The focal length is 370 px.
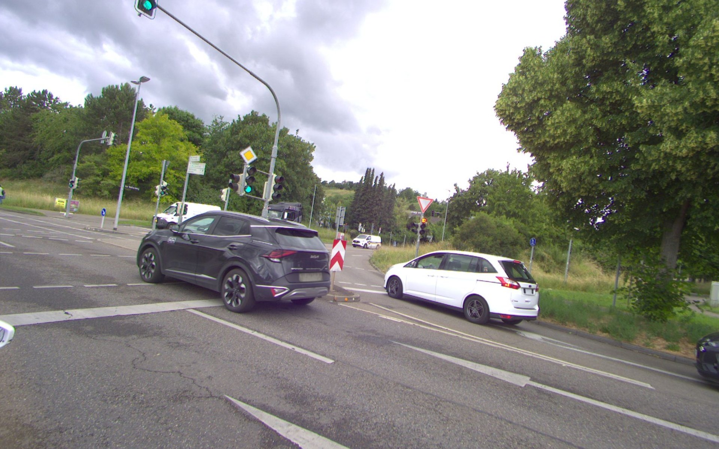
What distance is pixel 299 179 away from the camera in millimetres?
61981

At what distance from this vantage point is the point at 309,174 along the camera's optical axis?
63.6 meters

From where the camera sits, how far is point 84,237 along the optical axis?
1512 cm

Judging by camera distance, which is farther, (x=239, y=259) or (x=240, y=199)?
(x=240, y=199)

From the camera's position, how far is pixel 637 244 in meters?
12.3

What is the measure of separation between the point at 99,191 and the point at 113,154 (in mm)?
5135

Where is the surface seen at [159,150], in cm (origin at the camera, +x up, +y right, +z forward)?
(1037, -2598, 4754)

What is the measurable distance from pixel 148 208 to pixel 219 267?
44.5 meters

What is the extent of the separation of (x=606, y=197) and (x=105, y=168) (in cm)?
5077

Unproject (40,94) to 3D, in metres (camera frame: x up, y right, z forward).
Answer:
(20.10, -47.69, 54.92)

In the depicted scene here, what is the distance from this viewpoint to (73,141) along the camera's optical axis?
150 ft

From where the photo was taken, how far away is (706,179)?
7.51 meters

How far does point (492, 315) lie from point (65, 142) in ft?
196

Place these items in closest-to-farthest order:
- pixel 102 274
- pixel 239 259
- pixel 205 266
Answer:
pixel 239 259 < pixel 205 266 < pixel 102 274

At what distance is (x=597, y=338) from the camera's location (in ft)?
30.7

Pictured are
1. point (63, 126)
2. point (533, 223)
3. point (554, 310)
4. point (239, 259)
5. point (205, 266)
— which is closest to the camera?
point (239, 259)

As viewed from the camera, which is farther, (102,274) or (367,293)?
(367,293)

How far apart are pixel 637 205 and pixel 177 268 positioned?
12.9 metres

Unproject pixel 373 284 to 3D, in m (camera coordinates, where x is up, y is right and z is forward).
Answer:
(-1.82, 0.49, 14.01)

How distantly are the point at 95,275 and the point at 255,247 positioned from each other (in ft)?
13.5

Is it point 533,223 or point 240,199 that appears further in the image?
point 240,199

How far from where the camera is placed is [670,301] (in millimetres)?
10110

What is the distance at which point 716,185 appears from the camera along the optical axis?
8385 mm
